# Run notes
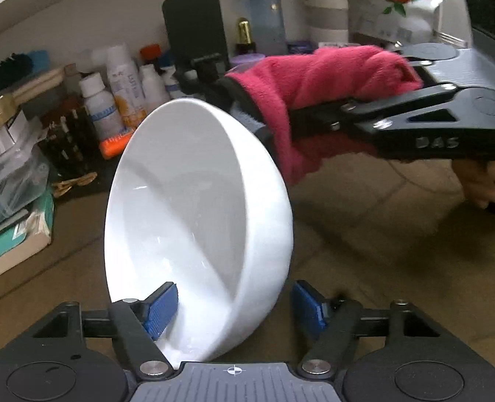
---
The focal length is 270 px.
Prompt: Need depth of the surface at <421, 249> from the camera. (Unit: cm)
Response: 17.4 cm.

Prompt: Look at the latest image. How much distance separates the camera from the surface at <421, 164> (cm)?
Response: 24.7 cm.

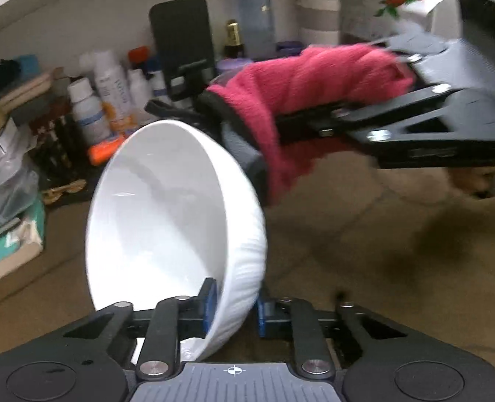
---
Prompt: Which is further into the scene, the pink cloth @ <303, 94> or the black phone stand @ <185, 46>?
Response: The black phone stand.

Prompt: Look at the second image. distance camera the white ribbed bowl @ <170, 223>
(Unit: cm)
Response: 15.6 cm.

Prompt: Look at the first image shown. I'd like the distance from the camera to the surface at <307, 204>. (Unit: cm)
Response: 21.9 cm.

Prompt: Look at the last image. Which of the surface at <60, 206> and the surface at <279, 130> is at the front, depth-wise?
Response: The surface at <279, 130>.

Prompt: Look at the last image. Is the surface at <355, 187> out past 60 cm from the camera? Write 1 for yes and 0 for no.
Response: 0

